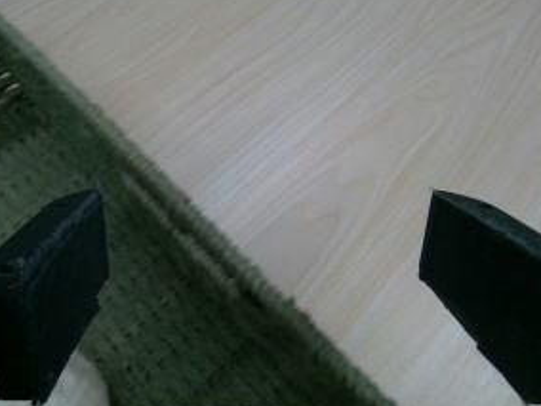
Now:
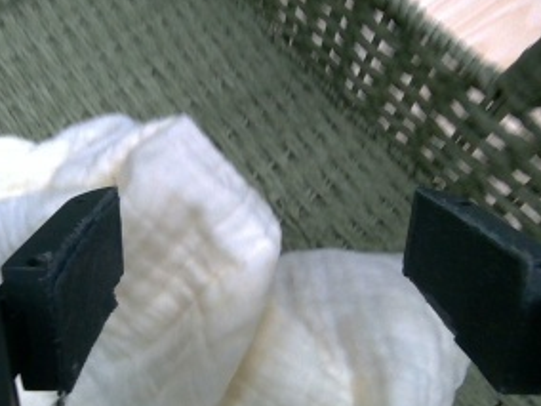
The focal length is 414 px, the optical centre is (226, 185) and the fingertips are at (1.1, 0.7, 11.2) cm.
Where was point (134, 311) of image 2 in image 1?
out of view
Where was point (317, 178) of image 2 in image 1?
[160, 343]
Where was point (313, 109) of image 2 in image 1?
[160, 278]
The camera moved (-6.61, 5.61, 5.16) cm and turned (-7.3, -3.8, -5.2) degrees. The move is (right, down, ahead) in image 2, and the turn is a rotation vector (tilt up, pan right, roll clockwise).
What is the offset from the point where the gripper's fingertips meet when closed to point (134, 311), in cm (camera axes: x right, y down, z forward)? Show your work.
In image 1: out of view, so can't triangulate
Estimated depth ≈ 13.0 cm
Right of the camera = (x − centre x) × depth ÷ focal length = (134 − 226) × 13.0 ÷ 414 = -2.9 cm
Down from the camera = (y − centre y) × depth ÷ focal length = (311 − 185) × 13.0 ÷ 414 = 4.0 cm
Offset = (right, down, depth) − fingertips = (-2.9, 4.0, 13.0) − (1.1, 0.7, 11.2) = (-4.0, 3.3, 1.8) cm
Is that point where the fingertips would close? no
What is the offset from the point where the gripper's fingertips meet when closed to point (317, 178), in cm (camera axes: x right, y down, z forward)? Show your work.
In image 1: (160, 343)
Lens distortion: small
Without the rotation = (160, 343) rotated by (7.3, 3.8, 5.2) degrees = (179, 279)
Disparity in x = 179 − 317 = -138 px
Pixels from centre = 179 − 226 = -47 px
Depth = (focal length × move right − pixels from centre × move ahead) ÷ disparity = (414 × (-6.61) − (-47) × 5.16) ÷ (-138) = (-2736.54 − (-242.52)) ÷ (-138) = -2494.02 ÷ (-138) = 18.1 cm
Right of the camera = (x − centre x) × depth ÷ focal length = (317 − 226) × 18.1 ÷ 414 = 4.0 cm
Down from the camera = (y − centre y) × depth ÷ focal length = (178 − 185) × 18.1 ÷ 414 = -0.3 cm
Offset = (right, down, depth) − fingertips = (4.0, -0.3, 18.1) − (1.1, 0.7, 11.2) = (2.9, -1.0, 6.9) cm
Is that point where the fingertips would close? no
